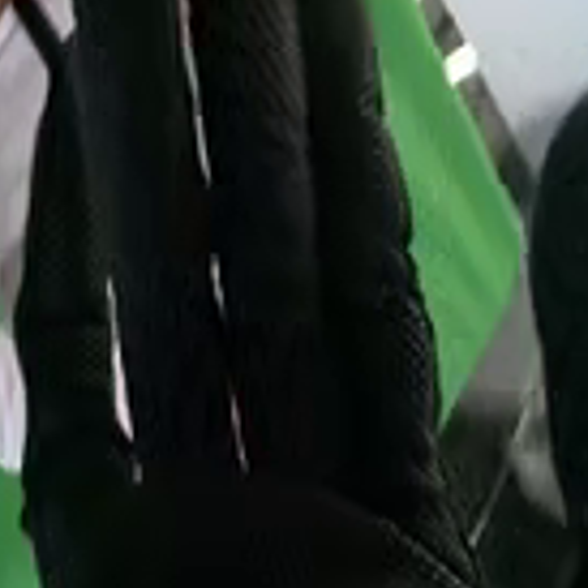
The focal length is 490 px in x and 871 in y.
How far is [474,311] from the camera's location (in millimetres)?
1560

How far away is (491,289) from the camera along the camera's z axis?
1559 mm

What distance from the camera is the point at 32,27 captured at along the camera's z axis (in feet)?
1.358

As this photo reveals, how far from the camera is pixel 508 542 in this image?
106.50 inches

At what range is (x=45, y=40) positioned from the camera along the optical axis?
16.44 inches

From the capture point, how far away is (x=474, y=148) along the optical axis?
142.9cm

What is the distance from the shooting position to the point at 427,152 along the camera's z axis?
1398 millimetres

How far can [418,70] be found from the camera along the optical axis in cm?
134.4
